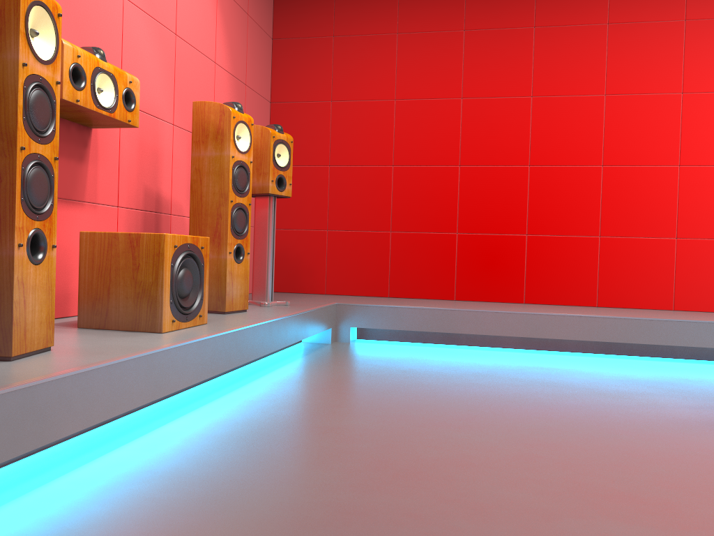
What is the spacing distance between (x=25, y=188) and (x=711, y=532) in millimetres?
1797

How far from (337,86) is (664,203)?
2.52m

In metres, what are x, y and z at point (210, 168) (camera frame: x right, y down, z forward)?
(-0.72, -0.49, 3.02)

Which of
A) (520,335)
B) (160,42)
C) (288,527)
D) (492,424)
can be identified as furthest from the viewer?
(520,335)

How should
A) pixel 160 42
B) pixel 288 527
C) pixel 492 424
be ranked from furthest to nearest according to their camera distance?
pixel 160 42 → pixel 492 424 → pixel 288 527

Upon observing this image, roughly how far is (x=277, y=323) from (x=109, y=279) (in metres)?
0.86

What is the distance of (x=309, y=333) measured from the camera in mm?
3416

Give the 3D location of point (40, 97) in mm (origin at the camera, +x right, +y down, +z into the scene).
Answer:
(-851, -458, 1660)

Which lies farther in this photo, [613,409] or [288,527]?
[613,409]

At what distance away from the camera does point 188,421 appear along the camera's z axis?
78.3 inches

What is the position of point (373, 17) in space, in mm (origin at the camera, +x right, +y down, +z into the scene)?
(125, -1907, 4718)

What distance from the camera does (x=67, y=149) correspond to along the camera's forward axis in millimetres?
2603

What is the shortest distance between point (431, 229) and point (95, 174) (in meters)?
2.55

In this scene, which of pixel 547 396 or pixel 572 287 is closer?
pixel 547 396

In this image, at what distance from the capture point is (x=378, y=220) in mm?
4721

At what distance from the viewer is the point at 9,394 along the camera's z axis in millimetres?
1285

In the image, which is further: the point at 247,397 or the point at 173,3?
the point at 173,3

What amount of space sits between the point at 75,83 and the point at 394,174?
8.92 ft

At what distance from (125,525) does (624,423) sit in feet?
5.45

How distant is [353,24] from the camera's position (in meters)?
4.75

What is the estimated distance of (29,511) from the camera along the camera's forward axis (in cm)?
128

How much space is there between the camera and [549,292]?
446 cm

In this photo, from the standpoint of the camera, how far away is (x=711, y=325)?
3.51 meters
